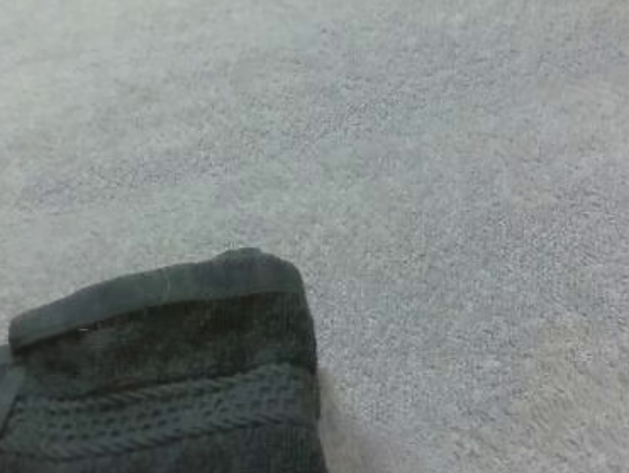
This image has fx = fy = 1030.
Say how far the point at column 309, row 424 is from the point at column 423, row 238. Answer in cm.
Estimated: 12.4 centimeters.
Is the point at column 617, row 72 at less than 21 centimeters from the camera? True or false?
false
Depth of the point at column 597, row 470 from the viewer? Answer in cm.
Approximately 34.3 centimeters.
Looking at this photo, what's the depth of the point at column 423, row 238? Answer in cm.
The depth is 43.5 centimeters.
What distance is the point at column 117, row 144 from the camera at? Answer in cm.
The depth is 51.9 centimeters.
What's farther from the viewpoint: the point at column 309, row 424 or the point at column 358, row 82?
I'd go with the point at column 358, row 82.
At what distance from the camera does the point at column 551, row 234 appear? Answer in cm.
Around 42.1 centimeters.
